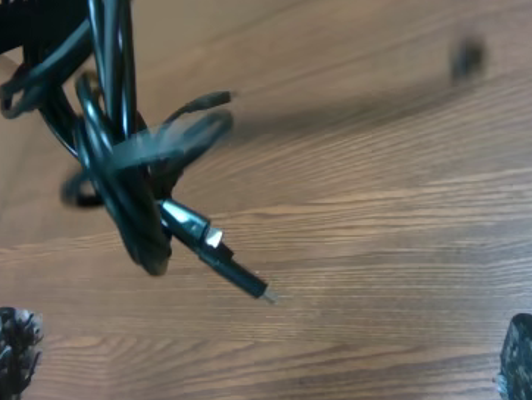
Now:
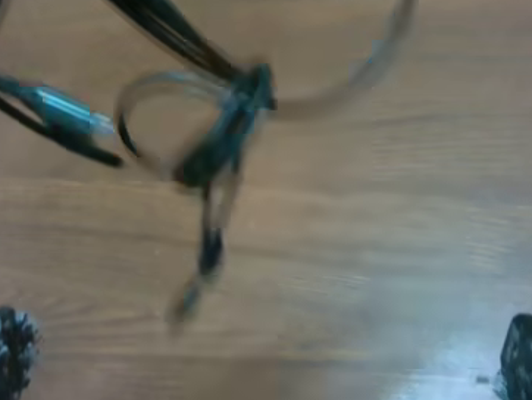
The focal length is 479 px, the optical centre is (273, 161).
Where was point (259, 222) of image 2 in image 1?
[344, 229]
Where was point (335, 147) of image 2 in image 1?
[405, 135]
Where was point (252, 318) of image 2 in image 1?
[356, 328]
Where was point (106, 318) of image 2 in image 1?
[218, 351]
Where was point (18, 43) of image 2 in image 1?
hidden
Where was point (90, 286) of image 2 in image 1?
[197, 322]
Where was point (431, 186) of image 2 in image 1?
[517, 152]
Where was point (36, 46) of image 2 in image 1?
hidden
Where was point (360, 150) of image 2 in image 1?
[432, 132]
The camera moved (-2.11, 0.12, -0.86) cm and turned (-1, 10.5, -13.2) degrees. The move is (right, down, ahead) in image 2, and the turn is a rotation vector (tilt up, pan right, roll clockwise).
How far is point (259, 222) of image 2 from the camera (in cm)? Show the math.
Same point in image 1: (344, 229)
Lens distortion: small
Without the rotation = (344, 229) rotated by (1, -10.5, 13.2) degrees = (240, 224)
Parallax in x = 240 − 259 = -19 px
Pixels from centre = 240 − 273 = -33 px
Depth = (focal length × move right − pixels from centre × move ahead) / parallax = (479 × (-2.11) − (-33) × (-0.86)) / (-19) = (-1010.69 − 28.38) / (-19) = -1039.07 / (-19) = 54.7 cm
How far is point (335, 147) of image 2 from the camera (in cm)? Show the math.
Same point in image 1: (405, 135)
Lens distortion: small
Without the rotation = (405, 135) rotated by (1, -10.5, 13.2) degrees = (318, 148)
Parallax in x = 318 − 335 = -17 px
Pixels from centre = 318 − 273 = 45 px
Depth = (focal length × move right − pixels from centre × move ahead) / parallax = (479 × (-2.11) − 45 × (-0.86)) / (-17) = (-1010.69 − (-38.7)) / (-17) = -971.99 / (-17) = 57.2 cm
